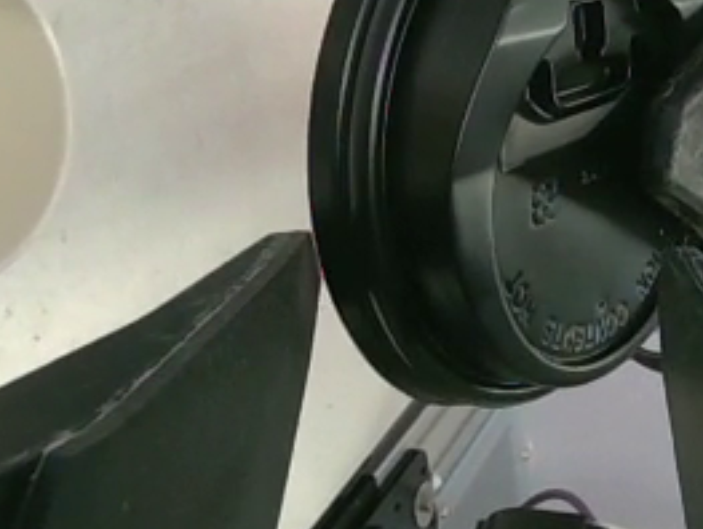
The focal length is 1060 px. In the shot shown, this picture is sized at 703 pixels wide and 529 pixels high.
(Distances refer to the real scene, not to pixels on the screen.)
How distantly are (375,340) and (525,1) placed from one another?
51mm

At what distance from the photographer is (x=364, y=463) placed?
66.0 centimetres

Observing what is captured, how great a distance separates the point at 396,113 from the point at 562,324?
1.79 inches

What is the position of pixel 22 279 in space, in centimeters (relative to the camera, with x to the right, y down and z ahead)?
(-12.1, 0.4, 41.9)

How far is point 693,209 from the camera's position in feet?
0.528

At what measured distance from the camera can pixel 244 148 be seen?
0.538 m

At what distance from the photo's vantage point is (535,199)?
5.96 inches

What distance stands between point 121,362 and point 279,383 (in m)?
0.036

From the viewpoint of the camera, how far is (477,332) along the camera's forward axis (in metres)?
0.146

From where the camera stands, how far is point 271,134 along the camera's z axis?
559 mm

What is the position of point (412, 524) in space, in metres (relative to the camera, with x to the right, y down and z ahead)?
(0.041, 0.165, 0.695)

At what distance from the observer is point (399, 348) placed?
0.150 m

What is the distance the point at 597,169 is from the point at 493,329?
0.036 meters

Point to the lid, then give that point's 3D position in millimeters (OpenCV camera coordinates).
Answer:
(485, 158), at (18, -14, 137)

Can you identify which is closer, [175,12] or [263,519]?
[263,519]

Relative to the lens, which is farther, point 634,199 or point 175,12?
point 175,12

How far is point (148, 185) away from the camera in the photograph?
1.566 feet

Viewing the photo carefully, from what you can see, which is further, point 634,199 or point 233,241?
point 233,241
